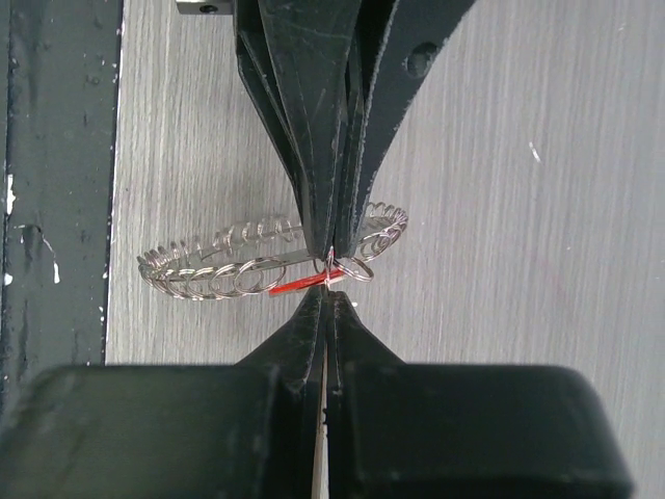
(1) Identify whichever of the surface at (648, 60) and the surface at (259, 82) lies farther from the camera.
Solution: The surface at (648, 60) is the more distant one.
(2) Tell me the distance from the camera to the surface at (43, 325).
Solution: The camera is 10.7 inches from the surface at (43, 325).
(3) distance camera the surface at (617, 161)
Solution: Roughly 17.5 inches from the viewpoint.
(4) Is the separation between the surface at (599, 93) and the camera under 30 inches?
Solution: Yes.
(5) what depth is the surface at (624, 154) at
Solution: 17.6 inches or so.
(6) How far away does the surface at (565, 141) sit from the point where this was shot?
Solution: Roughly 16.3 inches.
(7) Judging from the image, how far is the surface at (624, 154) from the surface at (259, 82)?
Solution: Looks like 18.3 inches.
